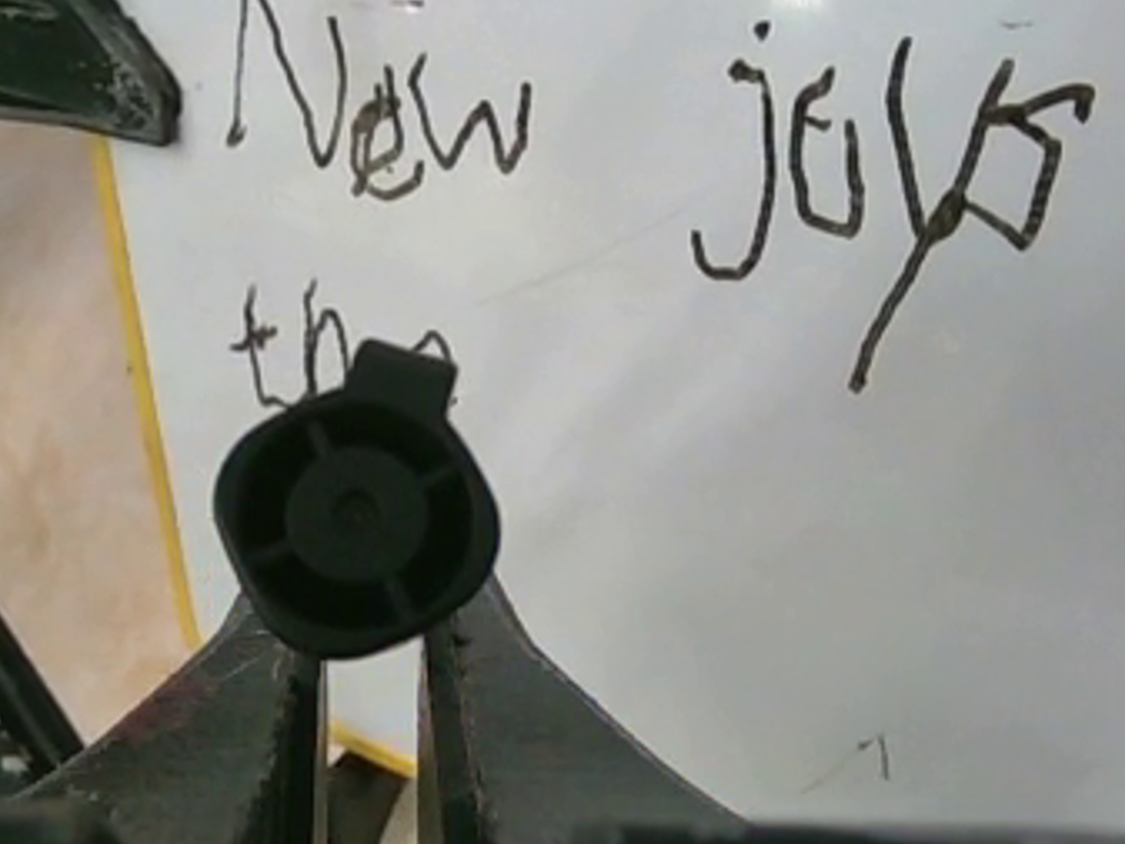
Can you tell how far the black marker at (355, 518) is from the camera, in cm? 9.0
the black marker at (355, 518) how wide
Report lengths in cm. 1.8
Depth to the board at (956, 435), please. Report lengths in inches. 8.7
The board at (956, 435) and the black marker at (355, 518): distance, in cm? 16.2
